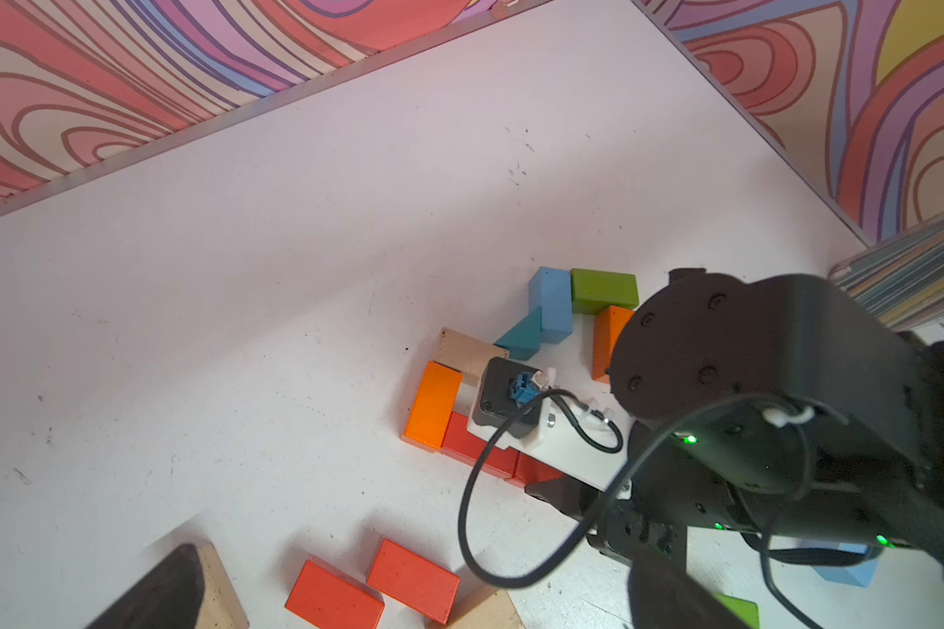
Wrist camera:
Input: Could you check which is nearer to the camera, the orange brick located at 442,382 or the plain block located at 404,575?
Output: plain block
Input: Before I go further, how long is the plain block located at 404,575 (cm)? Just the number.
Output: 5.9
